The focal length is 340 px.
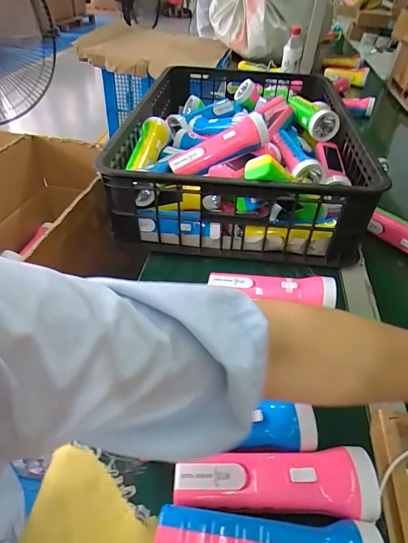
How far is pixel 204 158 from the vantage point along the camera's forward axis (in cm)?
53.4

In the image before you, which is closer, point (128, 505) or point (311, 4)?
point (128, 505)

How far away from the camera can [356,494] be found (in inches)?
10.71

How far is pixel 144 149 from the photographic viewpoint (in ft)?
1.925

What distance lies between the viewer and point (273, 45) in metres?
1.230

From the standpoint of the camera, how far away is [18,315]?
146mm

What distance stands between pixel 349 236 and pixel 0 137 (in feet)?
2.162

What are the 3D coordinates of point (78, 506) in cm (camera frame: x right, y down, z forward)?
(-10.7, 20.1, 29.1)

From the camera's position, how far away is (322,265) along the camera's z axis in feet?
1.723

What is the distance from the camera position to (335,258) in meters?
0.521

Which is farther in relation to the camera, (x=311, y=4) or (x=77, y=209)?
(x=311, y=4)

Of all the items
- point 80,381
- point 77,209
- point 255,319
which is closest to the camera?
point 80,381

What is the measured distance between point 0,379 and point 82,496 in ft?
0.720

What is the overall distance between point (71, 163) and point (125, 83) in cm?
79.3

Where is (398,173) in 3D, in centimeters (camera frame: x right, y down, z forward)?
(68.5, -34.6, 120.3)

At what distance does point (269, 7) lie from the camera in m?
1.189

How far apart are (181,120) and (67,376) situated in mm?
644

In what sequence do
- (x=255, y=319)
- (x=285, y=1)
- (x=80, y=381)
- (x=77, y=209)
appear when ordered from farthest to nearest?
(x=285, y=1)
(x=77, y=209)
(x=255, y=319)
(x=80, y=381)

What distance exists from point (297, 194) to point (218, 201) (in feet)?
0.424

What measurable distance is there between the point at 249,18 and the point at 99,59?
22.34 inches

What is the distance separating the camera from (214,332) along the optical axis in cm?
19.5

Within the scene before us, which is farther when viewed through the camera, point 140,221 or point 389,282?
point 389,282

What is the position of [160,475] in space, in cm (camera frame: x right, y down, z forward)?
(-4.0, 18.7, 31.2)
